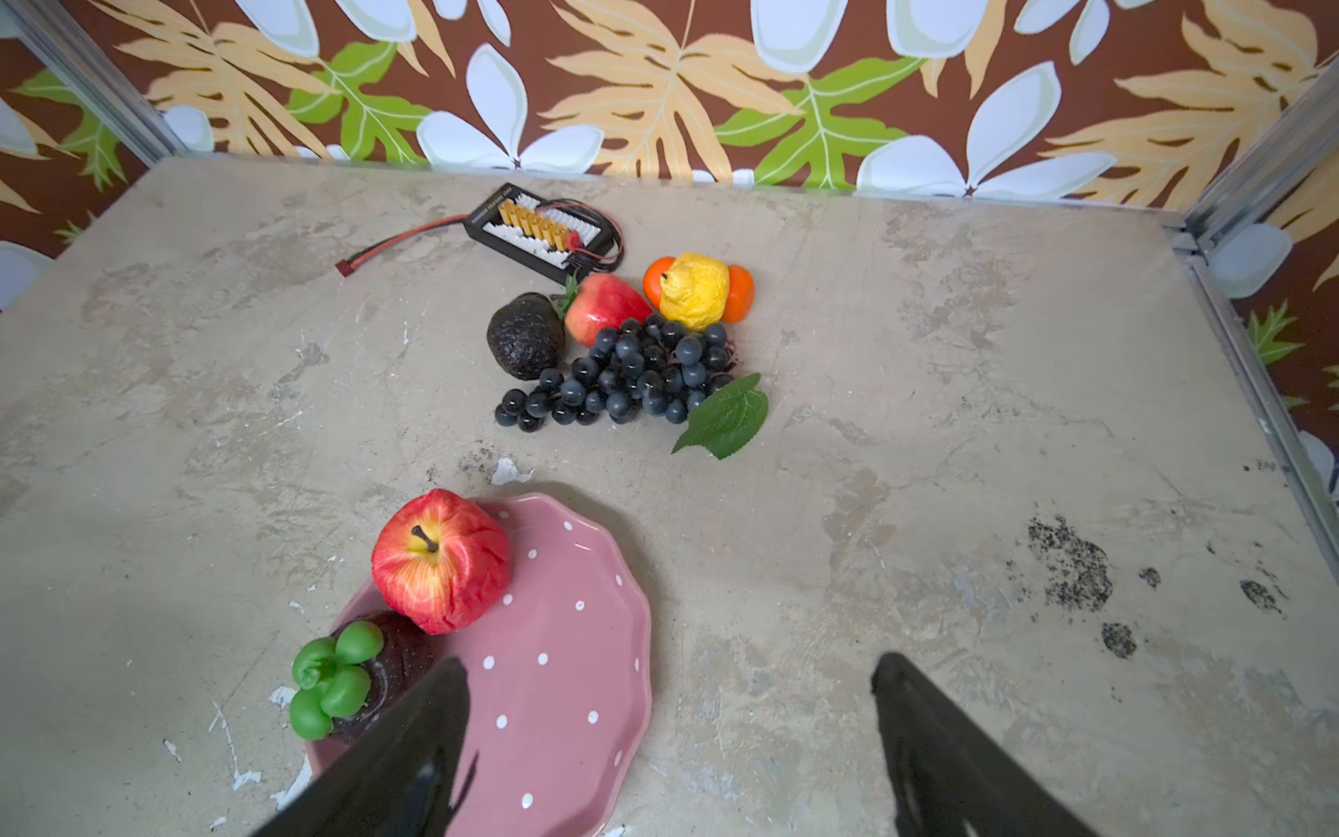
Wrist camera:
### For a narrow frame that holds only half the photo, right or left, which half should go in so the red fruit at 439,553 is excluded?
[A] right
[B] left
[A]

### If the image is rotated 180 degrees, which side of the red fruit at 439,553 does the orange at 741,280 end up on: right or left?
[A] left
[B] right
[A]

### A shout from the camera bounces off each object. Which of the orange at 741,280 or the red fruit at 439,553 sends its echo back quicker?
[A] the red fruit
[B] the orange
[A]

